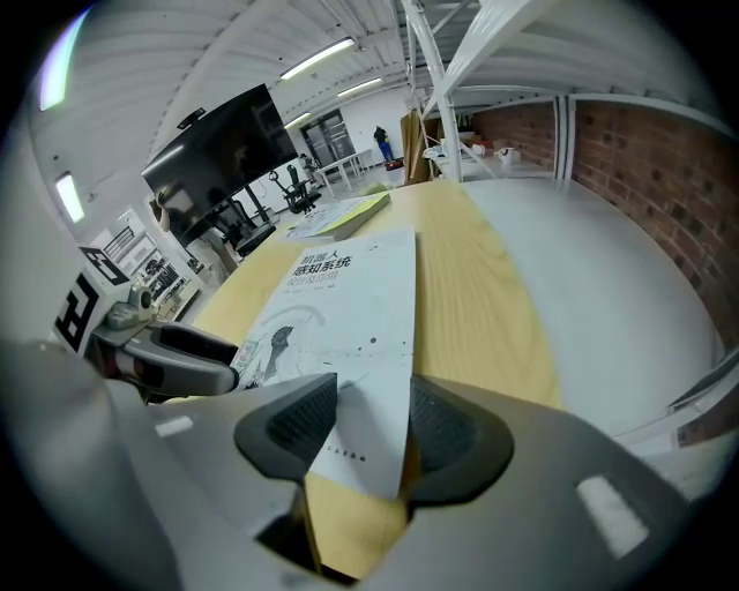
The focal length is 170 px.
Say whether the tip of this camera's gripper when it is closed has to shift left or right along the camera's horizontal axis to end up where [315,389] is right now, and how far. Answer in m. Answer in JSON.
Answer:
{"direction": "left", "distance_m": 0.023}

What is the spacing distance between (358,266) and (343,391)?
10.6 centimetres

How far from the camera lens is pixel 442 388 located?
7.8cm

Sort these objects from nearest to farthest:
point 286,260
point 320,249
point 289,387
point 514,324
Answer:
point 289,387, point 514,324, point 320,249, point 286,260

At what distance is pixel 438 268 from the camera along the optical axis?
159 mm

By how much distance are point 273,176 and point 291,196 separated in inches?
18.69

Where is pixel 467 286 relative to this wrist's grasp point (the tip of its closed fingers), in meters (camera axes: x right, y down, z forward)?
(0.082, -0.055, 0.027)

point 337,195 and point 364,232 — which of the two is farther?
point 337,195

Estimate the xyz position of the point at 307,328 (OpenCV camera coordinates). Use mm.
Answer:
(-61, 35, 150)

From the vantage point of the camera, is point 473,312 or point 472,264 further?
point 472,264

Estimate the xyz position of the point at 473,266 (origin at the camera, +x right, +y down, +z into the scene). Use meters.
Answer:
(0.090, -0.022, 0.146)

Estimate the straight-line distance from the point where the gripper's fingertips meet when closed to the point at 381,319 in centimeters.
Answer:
3.8

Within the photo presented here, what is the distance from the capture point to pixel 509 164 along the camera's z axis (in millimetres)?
704

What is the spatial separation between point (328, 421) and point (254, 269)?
0.39 meters

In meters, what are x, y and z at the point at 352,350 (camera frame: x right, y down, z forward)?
(-0.016, 0.042, 0.117)

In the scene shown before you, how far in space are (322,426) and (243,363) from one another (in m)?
0.11

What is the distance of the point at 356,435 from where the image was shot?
83 millimetres

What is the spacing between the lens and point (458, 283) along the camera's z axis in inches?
5.47

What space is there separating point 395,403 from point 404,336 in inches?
1.68

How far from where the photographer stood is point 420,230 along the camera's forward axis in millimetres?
223

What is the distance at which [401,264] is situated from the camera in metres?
0.15

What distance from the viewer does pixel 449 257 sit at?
0.17 metres

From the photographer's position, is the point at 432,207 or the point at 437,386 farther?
the point at 432,207

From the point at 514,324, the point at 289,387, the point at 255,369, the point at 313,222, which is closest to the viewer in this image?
the point at 289,387

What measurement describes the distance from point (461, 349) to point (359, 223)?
0.27 m

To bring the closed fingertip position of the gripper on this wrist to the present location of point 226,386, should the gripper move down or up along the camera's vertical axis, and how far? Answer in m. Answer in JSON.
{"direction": "down", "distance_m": 0.025}

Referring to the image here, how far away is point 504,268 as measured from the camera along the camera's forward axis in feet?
0.43
